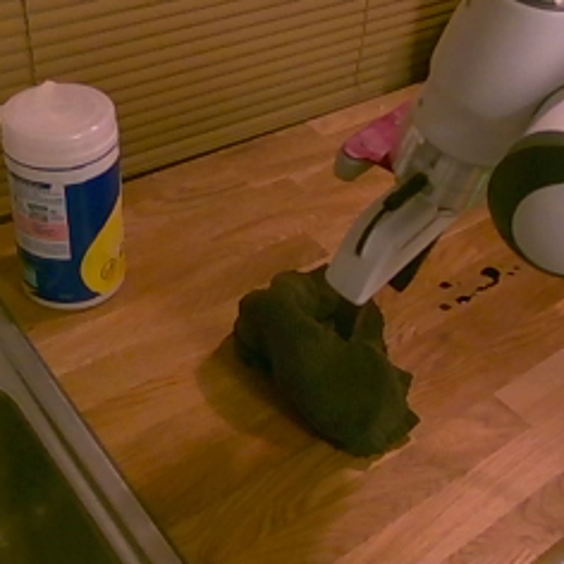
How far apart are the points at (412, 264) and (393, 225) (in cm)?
18.0
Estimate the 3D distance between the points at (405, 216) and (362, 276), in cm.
5.3
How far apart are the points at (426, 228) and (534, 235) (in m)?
0.175
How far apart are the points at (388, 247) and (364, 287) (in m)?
0.040
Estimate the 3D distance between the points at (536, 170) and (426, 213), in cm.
15.1
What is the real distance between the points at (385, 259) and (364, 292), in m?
0.034
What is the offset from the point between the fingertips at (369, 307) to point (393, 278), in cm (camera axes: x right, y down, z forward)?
2.3, -2.3, 2.5
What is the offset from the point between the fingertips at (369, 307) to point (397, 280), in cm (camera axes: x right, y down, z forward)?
2.7, -2.1, 2.2
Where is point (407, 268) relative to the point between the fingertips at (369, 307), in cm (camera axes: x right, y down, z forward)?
3.5, -3.3, 0.8
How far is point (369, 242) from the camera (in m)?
0.676
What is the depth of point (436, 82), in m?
0.656
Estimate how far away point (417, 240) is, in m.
0.733
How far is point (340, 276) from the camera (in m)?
0.701
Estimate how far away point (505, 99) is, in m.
0.630
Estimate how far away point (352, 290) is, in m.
0.700
